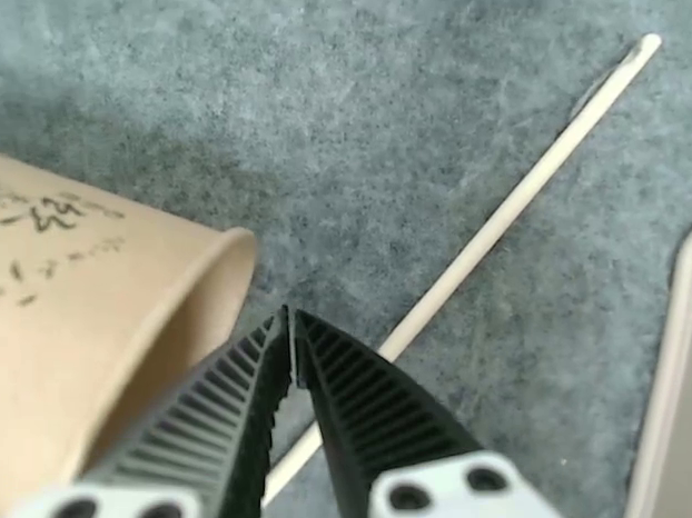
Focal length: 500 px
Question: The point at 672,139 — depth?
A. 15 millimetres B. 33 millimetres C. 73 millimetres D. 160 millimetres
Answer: D

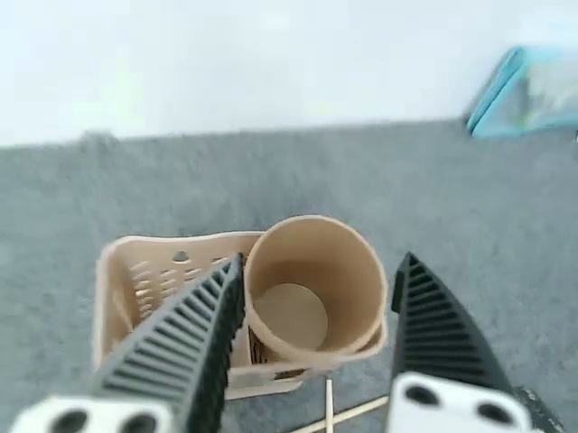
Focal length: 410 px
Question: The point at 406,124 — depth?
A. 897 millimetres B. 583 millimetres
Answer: B

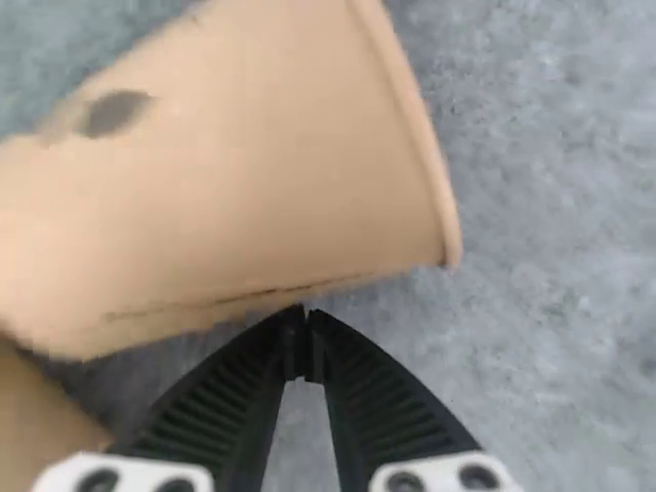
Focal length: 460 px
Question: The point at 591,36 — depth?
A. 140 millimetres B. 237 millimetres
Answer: A

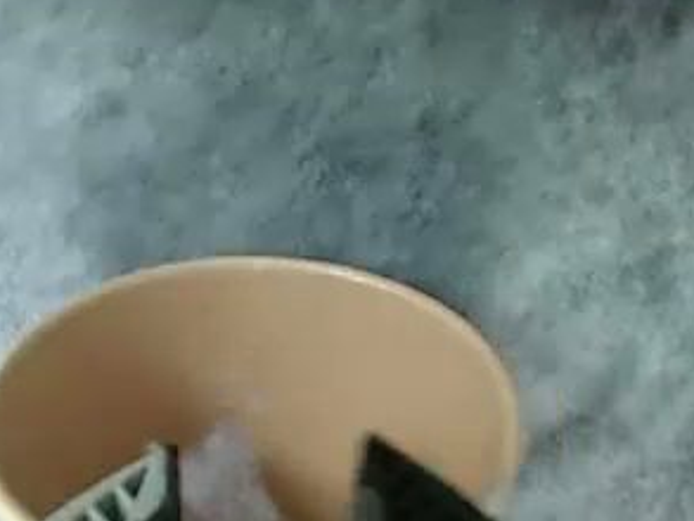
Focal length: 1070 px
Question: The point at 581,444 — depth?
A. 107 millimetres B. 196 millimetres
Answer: B

